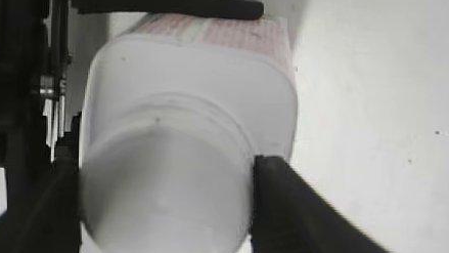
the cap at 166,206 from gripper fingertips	1.6 centimetres
